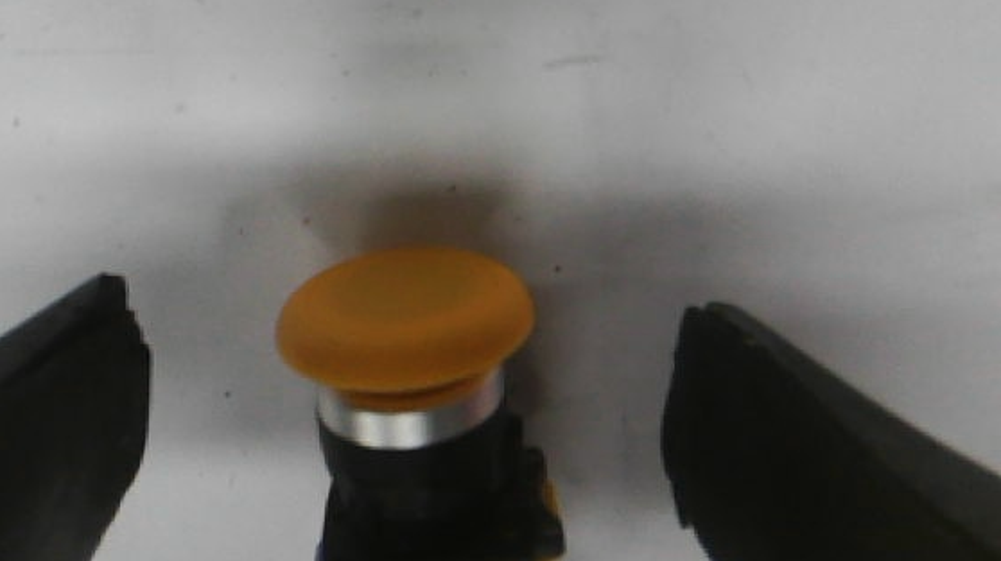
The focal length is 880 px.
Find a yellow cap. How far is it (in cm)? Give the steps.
Location: (397, 321)
Edge pixels: (278, 321), (533, 321)
Span in pixels = 533 - 278 = 255 px
Real span ≈ 3.7 cm
Distance = focal length × real span / span in pixels = 880 × 3.7 / 255 = 12.8 cm
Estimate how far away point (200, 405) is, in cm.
15.4
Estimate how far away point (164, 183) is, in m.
0.15
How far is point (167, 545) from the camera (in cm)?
15.9
